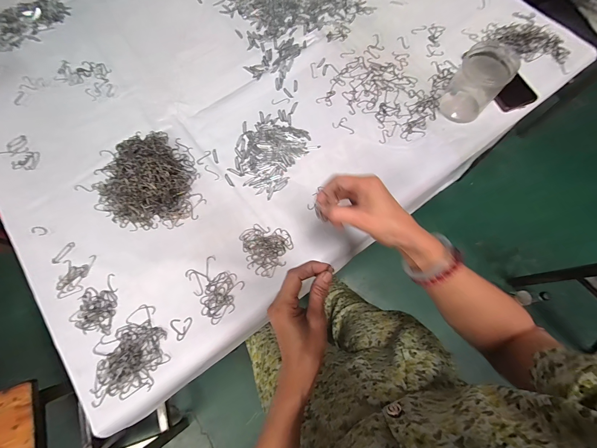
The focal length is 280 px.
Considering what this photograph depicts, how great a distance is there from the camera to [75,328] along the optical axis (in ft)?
1.505

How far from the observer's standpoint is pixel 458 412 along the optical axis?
0.910 feet

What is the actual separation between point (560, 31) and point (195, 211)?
862mm

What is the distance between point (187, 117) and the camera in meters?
0.588

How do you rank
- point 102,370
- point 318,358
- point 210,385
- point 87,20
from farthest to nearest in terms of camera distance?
point 210,385
point 87,20
point 102,370
point 318,358

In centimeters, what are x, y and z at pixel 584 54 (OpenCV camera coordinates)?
(59.9, -35.4, 57.9)

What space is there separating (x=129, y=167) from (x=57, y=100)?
31.6 centimetres

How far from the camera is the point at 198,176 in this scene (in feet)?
1.787

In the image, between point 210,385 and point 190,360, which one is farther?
point 210,385

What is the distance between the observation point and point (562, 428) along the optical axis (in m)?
0.217

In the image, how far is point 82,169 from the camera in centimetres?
55.4

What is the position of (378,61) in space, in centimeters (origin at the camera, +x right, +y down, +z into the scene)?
(17.7, -36.3, 61.7)

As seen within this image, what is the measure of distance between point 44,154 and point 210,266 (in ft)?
1.428

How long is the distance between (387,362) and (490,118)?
51.3cm

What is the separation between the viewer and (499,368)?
0.344 m

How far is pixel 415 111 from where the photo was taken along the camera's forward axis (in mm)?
576

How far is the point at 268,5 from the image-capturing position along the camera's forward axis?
666 mm

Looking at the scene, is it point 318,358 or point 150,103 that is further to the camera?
point 150,103

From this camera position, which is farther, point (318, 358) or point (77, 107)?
point (77, 107)

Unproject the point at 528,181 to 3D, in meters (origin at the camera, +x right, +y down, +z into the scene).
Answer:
(1.080, -0.197, 1.299)

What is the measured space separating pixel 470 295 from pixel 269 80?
0.559 metres

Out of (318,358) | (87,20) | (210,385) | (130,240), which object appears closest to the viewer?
(318,358)

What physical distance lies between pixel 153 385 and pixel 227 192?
13.41 inches
